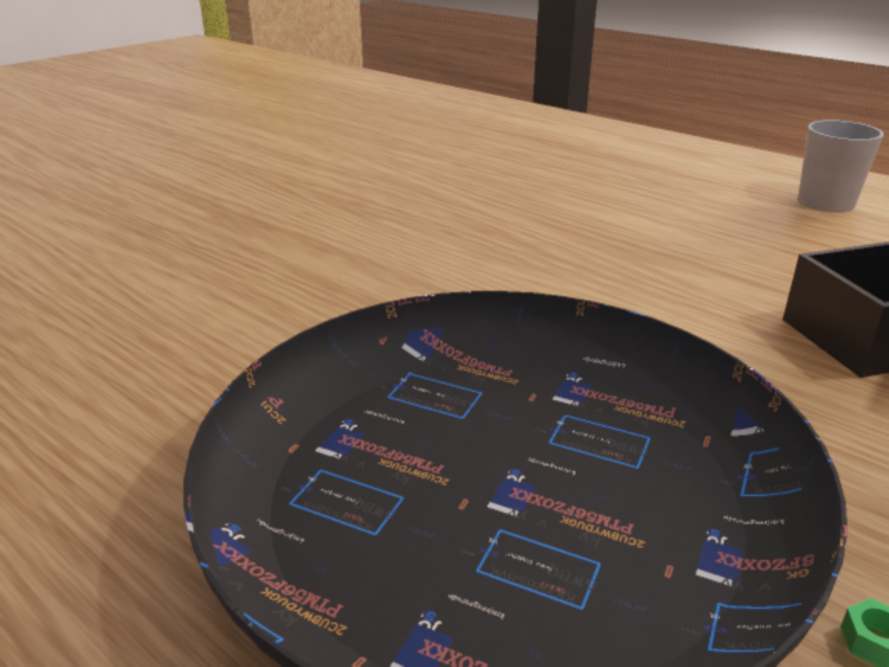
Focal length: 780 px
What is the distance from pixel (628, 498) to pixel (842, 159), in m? 0.397
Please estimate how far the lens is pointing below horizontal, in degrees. 31
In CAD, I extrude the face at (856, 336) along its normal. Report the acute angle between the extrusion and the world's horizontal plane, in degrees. 0
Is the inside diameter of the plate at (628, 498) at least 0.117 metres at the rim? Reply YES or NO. YES.
